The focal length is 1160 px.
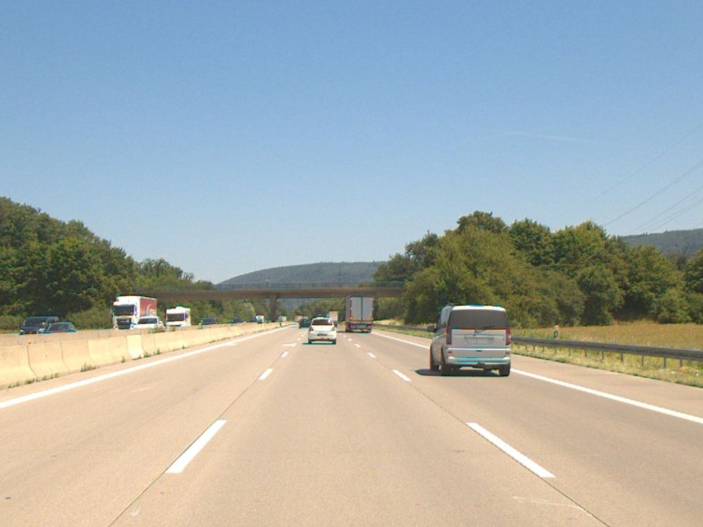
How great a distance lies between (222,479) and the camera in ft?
36.8

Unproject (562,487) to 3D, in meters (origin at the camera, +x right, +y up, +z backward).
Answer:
(1.94, -1.97, -10.63)

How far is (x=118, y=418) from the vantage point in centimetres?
1761

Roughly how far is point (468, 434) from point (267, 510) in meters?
6.76

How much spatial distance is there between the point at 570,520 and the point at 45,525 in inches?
157

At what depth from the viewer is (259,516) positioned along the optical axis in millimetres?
8929

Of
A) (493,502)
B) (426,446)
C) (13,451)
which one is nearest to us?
(493,502)

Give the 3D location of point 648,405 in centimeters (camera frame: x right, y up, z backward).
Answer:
(545, -249, -2130)

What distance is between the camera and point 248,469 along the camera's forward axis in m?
11.8

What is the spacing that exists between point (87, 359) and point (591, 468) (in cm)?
2369

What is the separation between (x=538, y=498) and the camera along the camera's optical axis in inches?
394

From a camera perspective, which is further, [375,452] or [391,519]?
[375,452]

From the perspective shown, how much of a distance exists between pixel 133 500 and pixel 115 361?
28094 mm

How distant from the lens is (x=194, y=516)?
8.99m

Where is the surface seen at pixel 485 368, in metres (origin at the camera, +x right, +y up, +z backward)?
(3.57, -2.65, -30.81)

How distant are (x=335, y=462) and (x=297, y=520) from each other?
145 inches

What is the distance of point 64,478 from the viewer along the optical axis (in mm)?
11090

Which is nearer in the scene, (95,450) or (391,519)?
(391,519)

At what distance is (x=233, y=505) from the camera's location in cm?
965

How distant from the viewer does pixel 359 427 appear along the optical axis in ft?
54.6

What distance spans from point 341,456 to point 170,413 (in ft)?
21.5

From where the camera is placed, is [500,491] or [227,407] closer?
[500,491]

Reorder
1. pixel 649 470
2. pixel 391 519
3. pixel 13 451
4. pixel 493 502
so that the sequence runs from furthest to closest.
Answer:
pixel 13 451, pixel 649 470, pixel 493 502, pixel 391 519
